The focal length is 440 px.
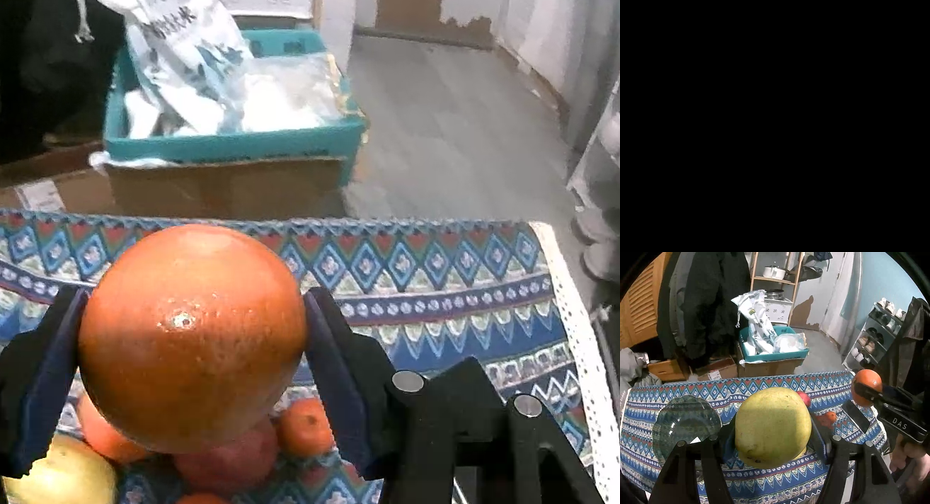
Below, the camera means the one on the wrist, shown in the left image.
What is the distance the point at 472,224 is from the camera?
1.430 feet

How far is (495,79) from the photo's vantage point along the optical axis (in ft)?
4.90

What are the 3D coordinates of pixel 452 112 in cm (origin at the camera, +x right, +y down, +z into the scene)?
(47.4, -41.7, 129.7)

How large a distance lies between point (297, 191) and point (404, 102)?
812mm

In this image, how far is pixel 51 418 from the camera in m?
0.07

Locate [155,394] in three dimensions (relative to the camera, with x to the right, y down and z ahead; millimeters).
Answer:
(-32, 32, 88)

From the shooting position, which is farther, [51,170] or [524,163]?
[524,163]

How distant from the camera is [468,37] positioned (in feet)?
5.32

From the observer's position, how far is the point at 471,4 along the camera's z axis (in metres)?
1.51

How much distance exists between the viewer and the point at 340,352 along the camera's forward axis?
0.09 meters

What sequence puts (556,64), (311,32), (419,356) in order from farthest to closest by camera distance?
1. (556,64)
2. (311,32)
3. (419,356)

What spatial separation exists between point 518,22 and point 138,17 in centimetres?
163.6

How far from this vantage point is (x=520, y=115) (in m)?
1.36

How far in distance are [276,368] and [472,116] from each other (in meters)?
1.39

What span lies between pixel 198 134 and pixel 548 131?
4.201 ft

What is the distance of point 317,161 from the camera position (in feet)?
1.95

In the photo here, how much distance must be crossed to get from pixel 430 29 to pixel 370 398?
6.008ft

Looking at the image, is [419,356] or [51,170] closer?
[419,356]

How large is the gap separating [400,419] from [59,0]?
0.67 metres

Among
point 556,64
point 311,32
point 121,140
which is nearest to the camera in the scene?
point 121,140

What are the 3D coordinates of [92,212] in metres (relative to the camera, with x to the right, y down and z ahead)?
(-0.401, -0.069, 0.736)

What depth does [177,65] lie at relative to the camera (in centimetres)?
53.4

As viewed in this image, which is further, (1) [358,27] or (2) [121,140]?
(1) [358,27]
